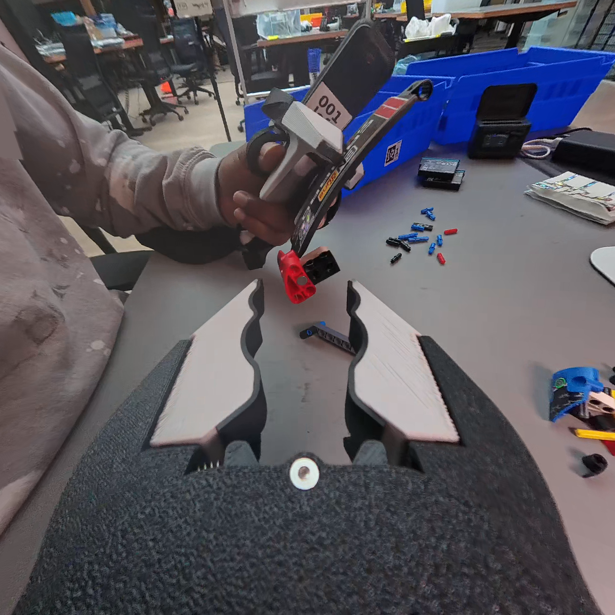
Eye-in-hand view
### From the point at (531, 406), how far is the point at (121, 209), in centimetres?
Close to 44.0 cm.

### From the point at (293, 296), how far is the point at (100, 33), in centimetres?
Close to 511.7 cm.

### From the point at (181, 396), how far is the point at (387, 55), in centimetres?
Close to 28.1 cm.

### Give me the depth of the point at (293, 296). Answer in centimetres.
Depth: 15.0 cm.

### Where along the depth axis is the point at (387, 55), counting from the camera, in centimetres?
20.6 cm or so.

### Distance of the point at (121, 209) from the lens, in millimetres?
The depth is 309 mm.

